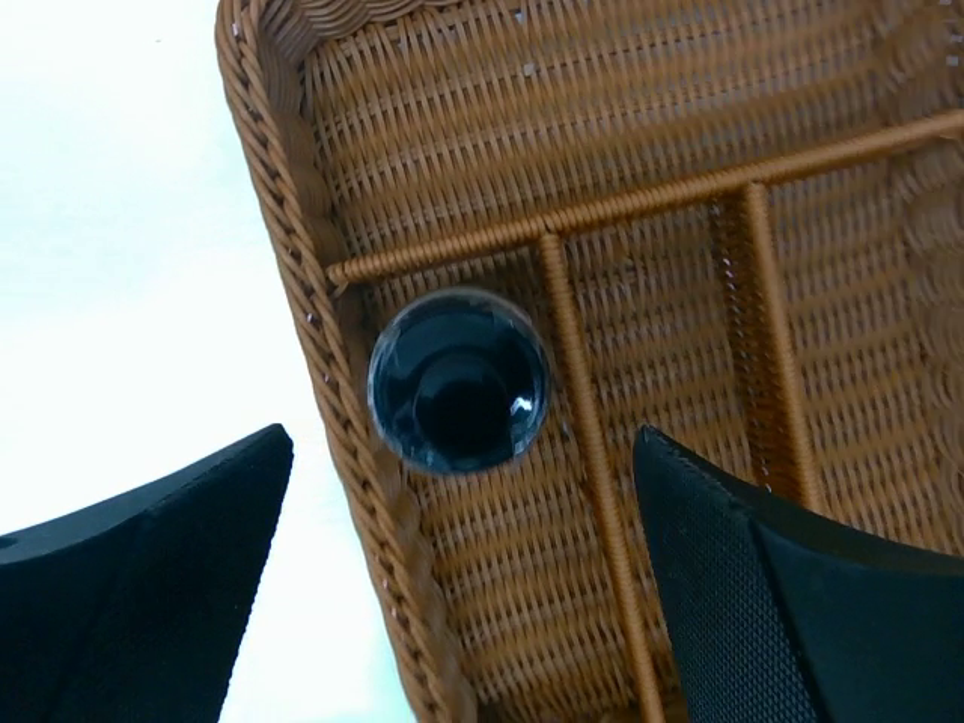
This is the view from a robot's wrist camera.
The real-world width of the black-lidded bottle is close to 6 centimetres.
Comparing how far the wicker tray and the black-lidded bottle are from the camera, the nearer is the black-lidded bottle.
